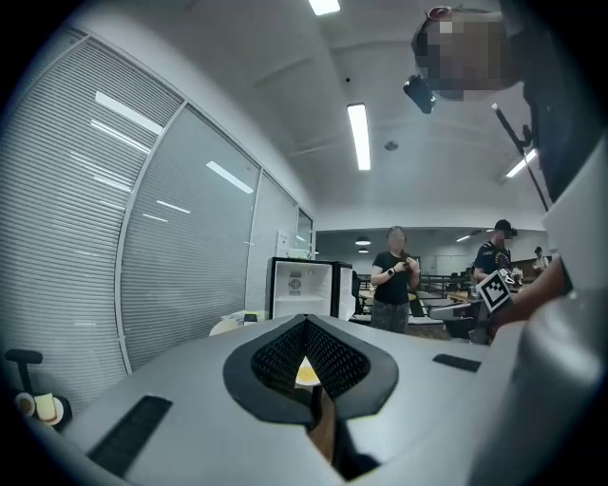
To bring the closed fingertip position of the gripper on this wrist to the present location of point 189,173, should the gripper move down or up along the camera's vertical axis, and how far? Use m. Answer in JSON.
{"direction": "up", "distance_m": 0.612}

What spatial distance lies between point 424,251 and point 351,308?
3449mm

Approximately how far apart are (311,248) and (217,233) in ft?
8.088

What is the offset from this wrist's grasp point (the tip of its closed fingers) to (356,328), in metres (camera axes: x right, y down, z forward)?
(0.027, 0.002, -0.026)

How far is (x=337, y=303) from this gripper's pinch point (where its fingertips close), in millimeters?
878

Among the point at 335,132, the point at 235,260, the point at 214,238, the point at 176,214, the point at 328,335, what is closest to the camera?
the point at 328,335

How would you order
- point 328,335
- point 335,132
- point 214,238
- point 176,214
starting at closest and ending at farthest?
point 328,335 → point 176,214 → point 214,238 → point 335,132

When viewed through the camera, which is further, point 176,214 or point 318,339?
point 176,214

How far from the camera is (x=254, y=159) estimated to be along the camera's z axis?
1512 millimetres

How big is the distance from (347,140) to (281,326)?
3.181 metres

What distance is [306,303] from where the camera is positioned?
107.9 centimetres

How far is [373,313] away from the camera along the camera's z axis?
130.9 cm

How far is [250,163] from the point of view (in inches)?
59.46

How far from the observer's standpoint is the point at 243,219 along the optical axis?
4.723 ft

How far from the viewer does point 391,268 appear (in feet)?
4.044

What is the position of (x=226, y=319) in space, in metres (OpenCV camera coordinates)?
(-0.581, 0.563, 0.939)

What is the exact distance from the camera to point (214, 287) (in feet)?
3.587

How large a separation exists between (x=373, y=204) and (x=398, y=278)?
2311 millimetres

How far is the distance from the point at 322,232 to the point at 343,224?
1.848 ft

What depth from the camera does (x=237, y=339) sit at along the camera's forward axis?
0.229 feet

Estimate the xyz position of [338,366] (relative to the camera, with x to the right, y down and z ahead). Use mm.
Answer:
(20, 71, 68)

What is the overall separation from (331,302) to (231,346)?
0.949 m

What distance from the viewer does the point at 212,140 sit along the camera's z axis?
1.016 meters

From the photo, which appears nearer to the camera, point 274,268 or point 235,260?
point 274,268

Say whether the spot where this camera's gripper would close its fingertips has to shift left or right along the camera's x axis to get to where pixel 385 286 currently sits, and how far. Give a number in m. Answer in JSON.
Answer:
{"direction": "right", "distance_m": 0.799}

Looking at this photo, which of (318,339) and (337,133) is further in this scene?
(337,133)

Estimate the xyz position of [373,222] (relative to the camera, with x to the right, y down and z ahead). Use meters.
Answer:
(1.569, -0.502, 3.012)
